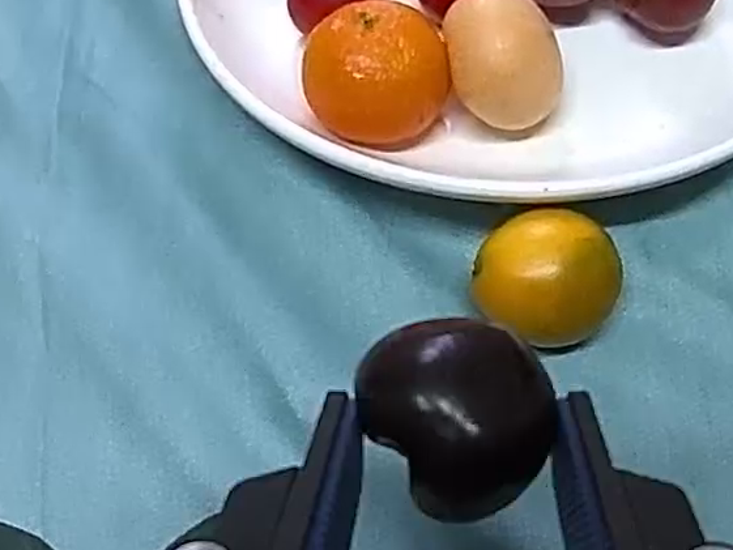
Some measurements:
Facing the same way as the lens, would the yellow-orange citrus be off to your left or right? Right.
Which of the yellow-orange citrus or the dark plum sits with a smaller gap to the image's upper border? The yellow-orange citrus.
